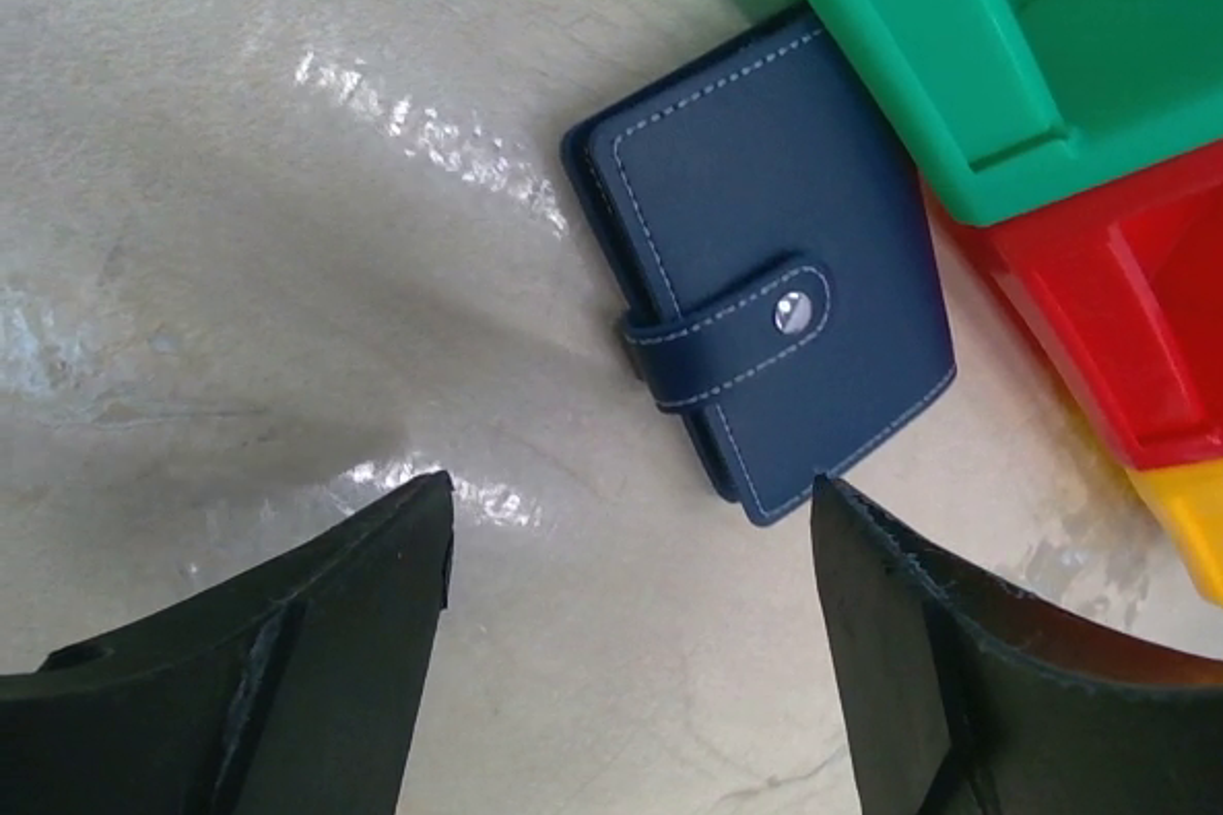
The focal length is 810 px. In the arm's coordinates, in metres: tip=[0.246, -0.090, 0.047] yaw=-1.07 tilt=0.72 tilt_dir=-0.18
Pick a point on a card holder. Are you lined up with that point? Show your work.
Card holder: pixel (749, 192)
Going straight down, the gripper lands at: (556, 427)
Error right in the picture: about 0.035 m
Error up in the picture: about 0.052 m
Picture right, in the arm's axes = (cos(yaw), sin(yaw)) = (cos(-1.07), sin(-1.07)) = (0.480, -0.877)
Picture up, in the arm's axes = (-sin(yaw), cos(yaw)) = (0.877, 0.480)
Move = error right * picture right + error up * picture up = 0.035 * (0.480, -0.877) + 0.052 * (0.877, 0.480) = (0.062, -0.006) m
New position = tip + move = (0.246, -0.090) + (0.062, -0.006) = (0.308, -0.096) m
Length of the move = sqrt(0.062^2 + (-0.006)^2) = 0.062 m
Lined up (within 0.02 m)? 0.062 >= 0.02, so no
